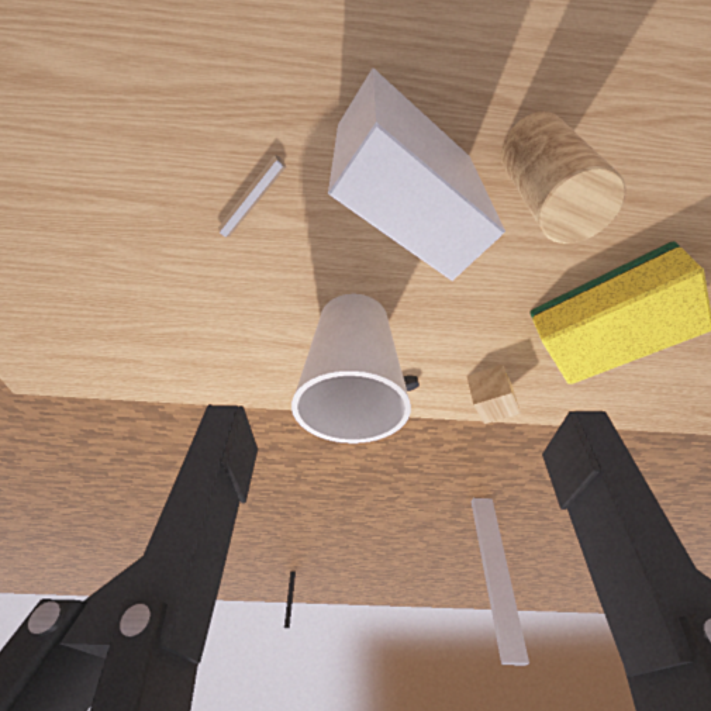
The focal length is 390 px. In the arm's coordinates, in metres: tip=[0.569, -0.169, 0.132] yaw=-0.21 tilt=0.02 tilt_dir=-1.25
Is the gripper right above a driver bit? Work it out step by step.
Driver bit: at (252, 196)
Spot straight below the gripper: (383, 183)
Error right in the picture ≈ -0.070 m
Error up in the picture ≈ -0.004 m
Picture right, in the arm's axes = (cos(yaw), sin(yaw)) = (cos(-0.21), sin(-0.21)) = (0.978, -0.208)
Picture up, in the arm's axes = (-sin(yaw), cos(yaw)) = (0.208, 0.978)
Move = error right * picture right + error up * picture up = -0.070 * (0.978, -0.208) + (-0.004) * (0.208, 0.978) = (-0.069, 0.011) m
New position = tip + move = (0.569, -0.169) + (-0.069, 0.011) = (0.500, -0.158) m
Length of the move = sqrt((-0.069)^2 + 0.011^2) = 0.070 m
Lined up (within 0.02 m)? 0.070 >= 0.02, so no
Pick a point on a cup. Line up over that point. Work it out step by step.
Cup: at (352, 352)
Spot straight below the gripper: (383, 183)
Error right in the picture ≈ -0.016 m
Error up in the picture ≈ -0.064 m
Picture right, in the arm's axes = (cos(yaw), sin(yaw)) = (cos(-0.21), sin(-0.21)) = (0.978, -0.208)
Picture up, in the arm's axes = (-sin(yaw), cos(yaw)) = (0.208, 0.978)
Move = error right * picture right + error up * picture up = -0.016 * (0.978, -0.208) + (-0.064) * (0.208, 0.978) = (-0.029, -0.059) m
New position = tip + move = (0.569, -0.169) + (-0.029, -0.059) = (0.540, -0.228) m
Length of the move = sqrt((-0.029)^2 + (-0.059)^2) = 0.066 m
Already lined up (within 0.02 m)? 0.066 >= 0.02, so no
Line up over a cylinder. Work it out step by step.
Cylinder: at (561, 178)
Spot straight below the gripper: (383, 183)
Error right in the picture ≈ 0.062 m
Error up in the picture ≈ 0.029 m
Picture right, in the arm's axes = (cos(yaw), sin(yaw)) = (cos(-0.21), sin(-0.21)) = (0.978, -0.208)
Picture up, in the arm's axes = (-sin(yaw), cos(yaw)) = (0.208, 0.978)
Move = error right * picture right + error up * picture up = 0.062 * (0.978, -0.208) + 0.029 * (0.208, 0.978) = (0.067, 0.015) m
New position = tip + move = (0.569, -0.169) + (0.067, 0.015) = (0.636, -0.154) m
Length of the move = sqrt(0.067^2 + 0.015^2) = 0.069 m
Already lined up (within 0.02 m)? 0.069 >= 0.02, so no
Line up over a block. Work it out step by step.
Block: at (493, 394)
Spot straight below the gripper: (383, 183)
Error right in the picture ≈ 0.089 m
Error up in the picture ≈ -0.147 m
Picture right, in the arm's axes = (cos(yaw), sin(yaw)) = (cos(-0.21), sin(-0.21)) = (0.978, -0.208)
Picture up, in the arm's axes = (-sin(yaw), cos(yaw)) = (0.208, 0.978)
Move = error right * picture right + error up * picture up = 0.089 * (0.978, -0.208) + (-0.147) * (0.208, 0.978) = (0.056, -0.162) m
New position = tip + move = (0.569, -0.169) + (0.056, -0.162) = (0.625, -0.331) m
Length of the move = sqrt(0.056^2 + (-0.162)^2) = 0.171 m
Already lined up (within 0.02 m)? 0.171 >= 0.02, so no
